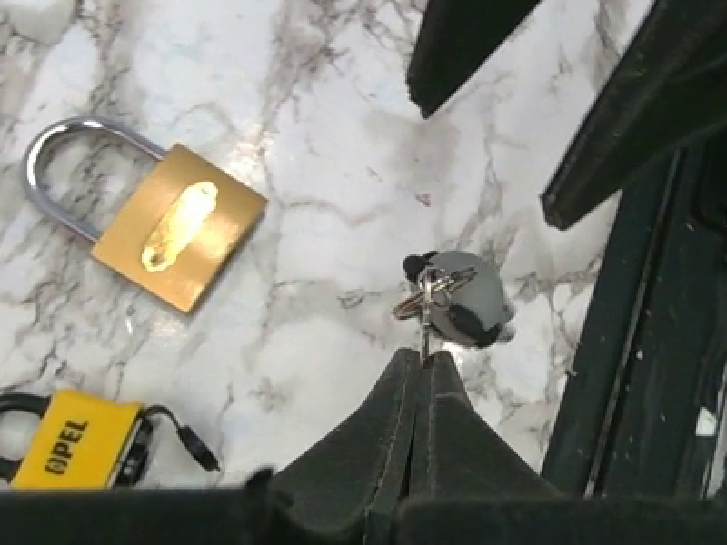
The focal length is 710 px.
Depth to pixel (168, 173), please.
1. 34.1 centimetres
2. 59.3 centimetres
1
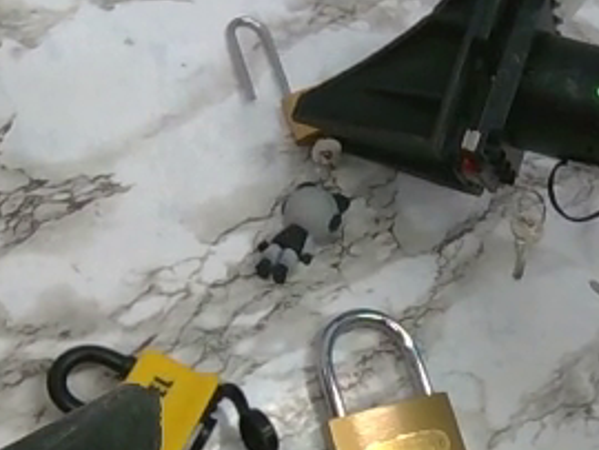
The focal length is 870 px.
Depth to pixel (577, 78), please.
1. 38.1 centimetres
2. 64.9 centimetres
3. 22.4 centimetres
1
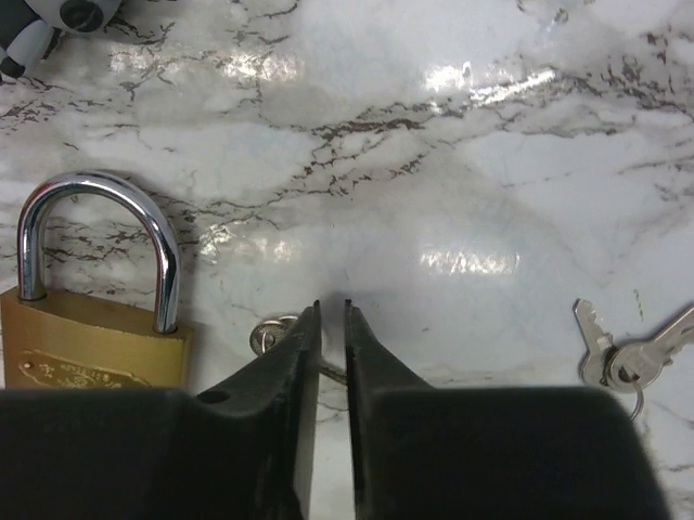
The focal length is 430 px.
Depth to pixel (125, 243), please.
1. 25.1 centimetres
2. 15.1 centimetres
2
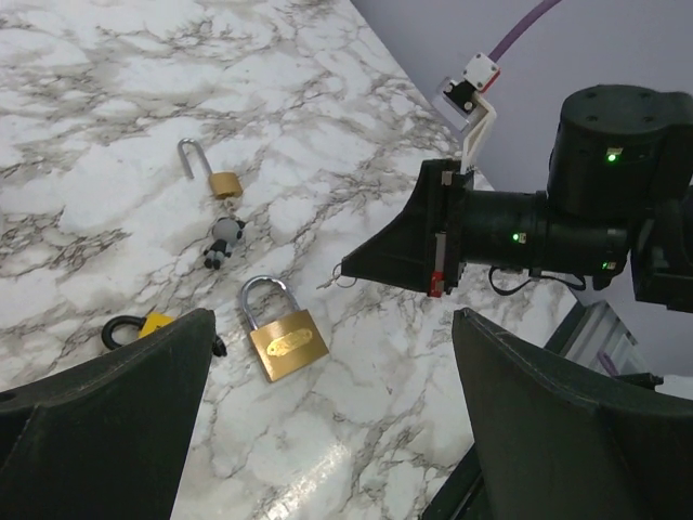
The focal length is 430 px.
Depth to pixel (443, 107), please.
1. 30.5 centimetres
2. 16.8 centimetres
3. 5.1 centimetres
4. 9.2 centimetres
1
